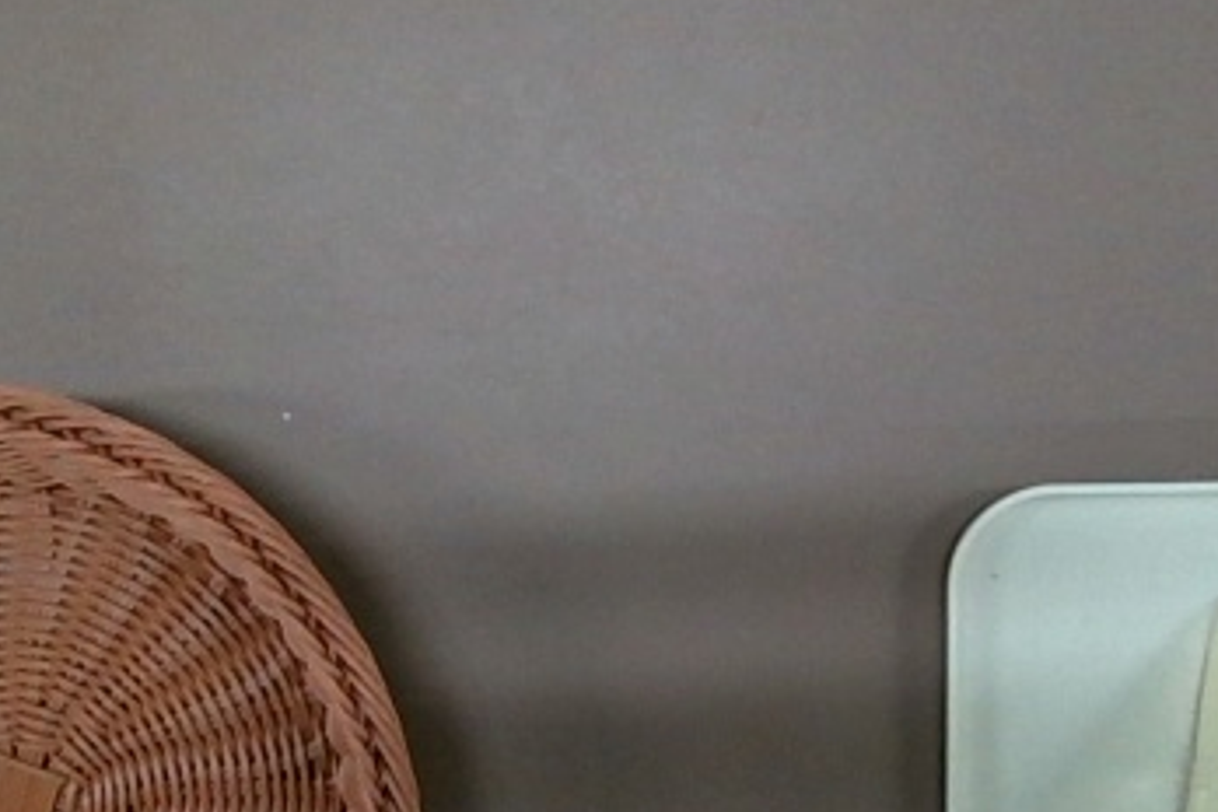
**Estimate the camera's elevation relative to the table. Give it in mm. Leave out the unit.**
455

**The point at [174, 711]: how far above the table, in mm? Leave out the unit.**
16

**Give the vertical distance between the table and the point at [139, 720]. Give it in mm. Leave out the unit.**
18

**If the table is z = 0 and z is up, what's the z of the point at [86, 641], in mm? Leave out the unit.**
15

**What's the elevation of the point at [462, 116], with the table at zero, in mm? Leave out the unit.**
0

